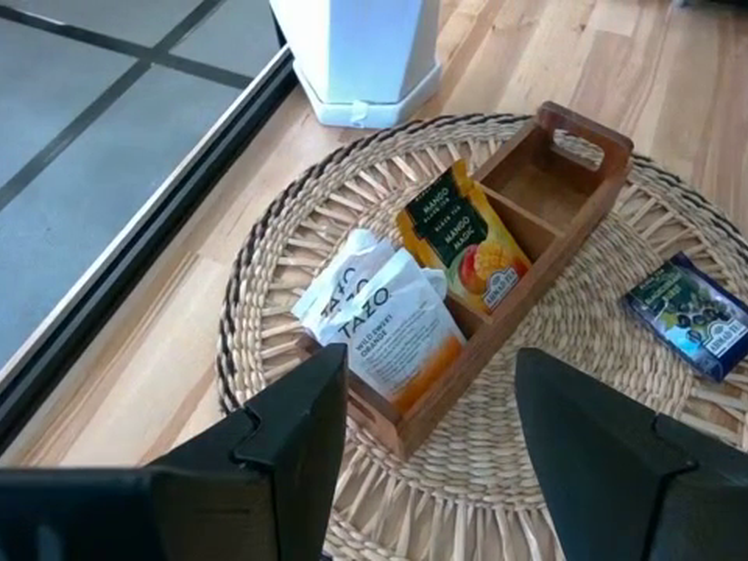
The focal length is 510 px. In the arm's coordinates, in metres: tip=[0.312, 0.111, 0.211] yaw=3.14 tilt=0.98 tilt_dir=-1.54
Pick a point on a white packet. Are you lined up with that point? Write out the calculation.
White packet: pixel (395, 324)
Going straight down, the gripper lands at: (436, 537)
Gap right in the picture ~ -0.018 m
Gap up in the picture ~ 0.089 m
Picture right, in the arm's axes = (cos(yaw), sin(yaw)) = (cos(3.14), sin(3.14)) = (-1.000, 0.002)
Picture up, in the arm's axes = (-sin(yaw), cos(yaw)) = (-0.002, -1.000)
Move = gap right * picture right + gap up * picture up = -0.018 * (-1.000, 0.002) + 0.089 * (-0.002, -1.000) = (0.018, -0.089) m
Target = tip + move = (0.312, 0.111) + (0.018, -0.089) = (0.330, 0.022) m
Distance to move = sqrt(0.018**2 + (-0.089)**2) = 0.091 m
Lined up (within 0.02 m)? 0.091 >= 0.02, so no
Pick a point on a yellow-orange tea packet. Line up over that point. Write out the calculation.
Yellow-orange tea packet: pixel (460, 242)
Going straight down, the gripper lands at: (436, 537)
Gap right in the picture ~ 0.021 m
Gap up in the picture ~ 0.154 m
Picture right, in the arm's axes = (cos(yaw), sin(yaw)) = (cos(3.14), sin(3.14)) = (-1.000, 0.002)
Picture up, in the arm's axes = (-sin(yaw), cos(yaw)) = (-0.002, -1.000)
Move = gap right * picture right + gap up * picture up = 0.021 * (-1.000, 0.002) + 0.154 * (-0.002, -1.000) = (-0.021, -0.154) m
Target = tip + move = (0.312, 0.111) + (-0.021, -0.154) = (0.291, -0.043) m
Distance to move = sqrt((-0.021)**2 + (-0.154)**2) = 0.155 m
Lined up before moving (within 0.02 m)? 0.155 >= 0.02, so no
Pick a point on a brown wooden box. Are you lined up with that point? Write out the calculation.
Brown wooden box: pixel (550, 194)
Going straight down, the gripper lands at: (436, 537)
Gap right in the picture ~ 0.098 m
Gap up in the picture ~ 0.233 m
Picture right, in the arm's axes = (cos(yaw), sin(yaw)) = (cos(3.14), sin(3.14)) = (-1.000, 0.002)
Picture up, in the arm's axes = (-sin(yaw), cos(yaw)) = (-0.002, -1.000)
Move = gap right * picture right + gap up * picture up = 0.098 * (-1.000, 0.002) + 0.233 * (-0.002, -1.000) = (-0.098, -0.233) m
Target = tip + move = (0.312, 0.111) + (-0.098, -0.233) = (0.214, -0.122) m
Distance to move = sqrt((-0.098)**2 + (-0.233)**2) = 0.253 m
Lined up (within 0.02 m)? 0.253 >= 0.02, so no
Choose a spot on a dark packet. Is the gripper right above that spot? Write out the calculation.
Dark packet: pixel (709, 326)
Going straight down, the gripper lands at: (436, 537)
Gap right in the picture ~ 0.179 m
Gap up in the picture ~ 0.117 m
Picture right, in the arm's axes = (cos(yaw), sin(yaw)) = (cos(3.14), sin(3.14)) = (-1.000, 0.002)
Picture up, in the arm's axes = (-sin(yaw), cos(yaw)) = (-0.002, -1.000)
Move = gap right * picture right + gap up * picture up = 0.179 * (-1.000, 0.002) + 0.117 * (-0.002, -1.000) = (-0.179, -0.117) m
Target = tip + move = (0.312, 0.111) + (-0.179, -0.117) = (0.133, -0.006) m
Distance to move = sqrt((-0.179)**2 + (-0.117)**2) = 0.214 m
Lined up (within 0.02 m)? 0.214 >= 0.02, so no
